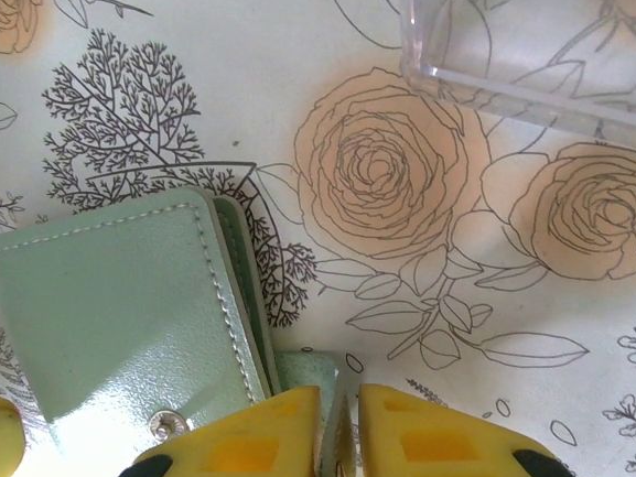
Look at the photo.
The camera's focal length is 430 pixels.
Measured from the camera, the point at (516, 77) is 76 mm away.
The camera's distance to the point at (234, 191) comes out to 102 mm.
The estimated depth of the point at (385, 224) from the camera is 92 mm.
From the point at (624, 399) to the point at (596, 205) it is 41 mm.
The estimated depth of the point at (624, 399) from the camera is 84 mm.
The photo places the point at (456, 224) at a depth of 87 mm.
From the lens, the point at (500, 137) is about 80 mm away.
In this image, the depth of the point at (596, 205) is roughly 78 mm.
